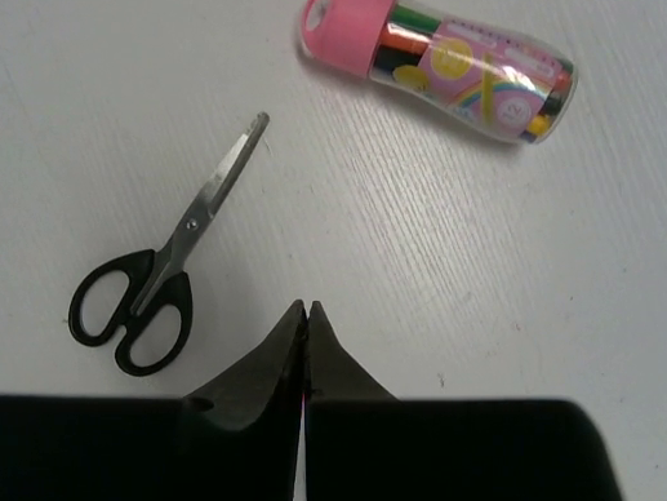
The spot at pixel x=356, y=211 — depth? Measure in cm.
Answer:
About 27.8 centimeters from the camera.
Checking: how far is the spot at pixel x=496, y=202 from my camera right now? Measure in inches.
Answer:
The spot at pixel x=496, y=202 sits about 11.0 inches away.
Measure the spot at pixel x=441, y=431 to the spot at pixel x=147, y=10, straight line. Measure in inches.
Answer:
They're about 11.8 inches apart.
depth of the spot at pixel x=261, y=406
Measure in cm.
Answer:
I'd say 7.5 centimeters.
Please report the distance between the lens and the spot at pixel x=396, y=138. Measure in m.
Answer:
Its depth is about 0.278 meters.
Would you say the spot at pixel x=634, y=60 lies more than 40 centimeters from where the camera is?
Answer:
No
